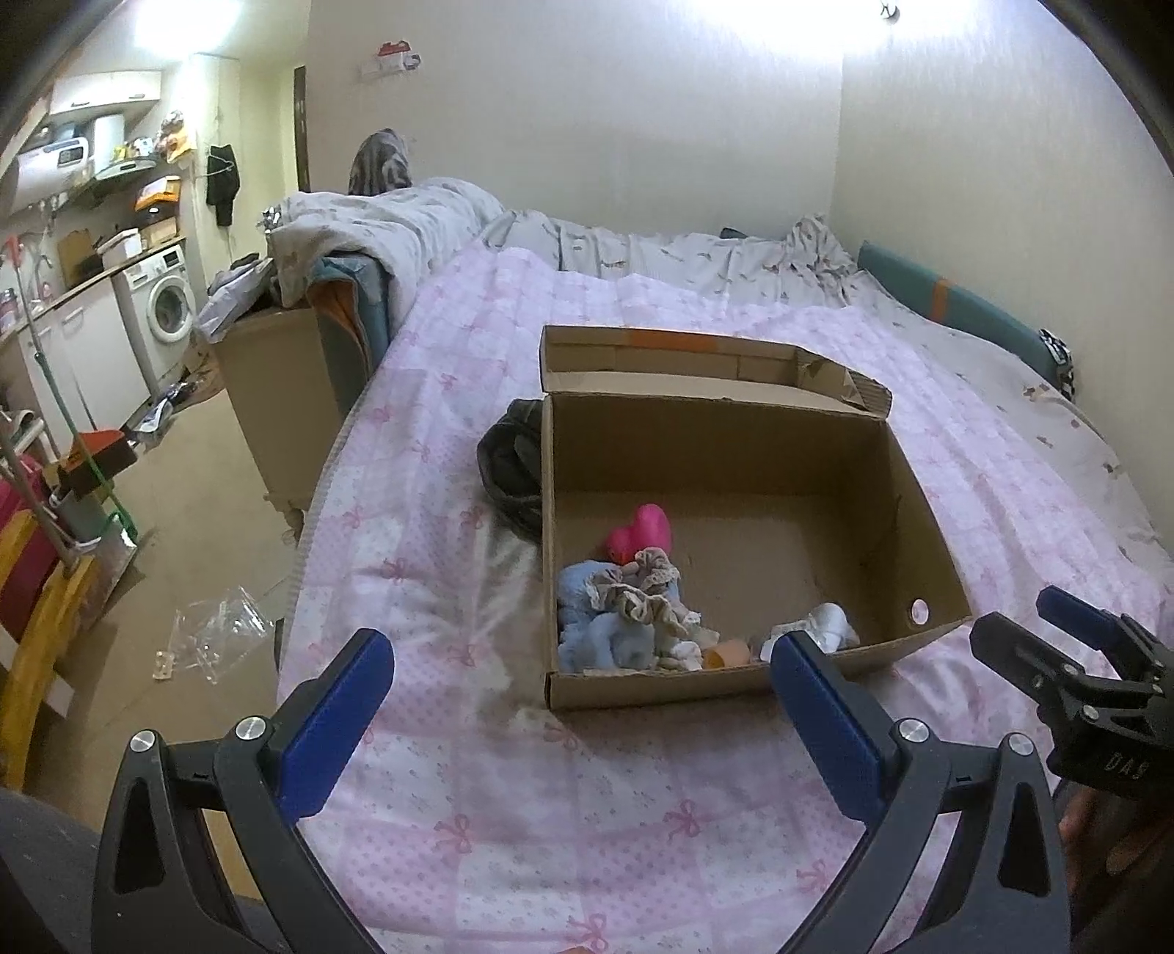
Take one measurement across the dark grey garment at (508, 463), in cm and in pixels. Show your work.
True size ≈ 10.4 cm
Edge pixels: (508, 525), (509, 405)
Size in the image = √((509 − 508)² + (525 − 405)²) = 120 px
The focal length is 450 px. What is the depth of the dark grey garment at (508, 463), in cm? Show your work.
Depth = focal length × true size ÷ size in the image = 450 × 10.4 ÷ 120 = 39.0 cm
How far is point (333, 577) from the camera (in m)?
0.336
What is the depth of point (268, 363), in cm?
66.9
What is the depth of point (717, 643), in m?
0.282
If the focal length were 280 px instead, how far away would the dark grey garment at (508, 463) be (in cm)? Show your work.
Depth = focal length × true size ÷ size in the image = 280 × 10.4 ÷ 120 = 24.3 cm
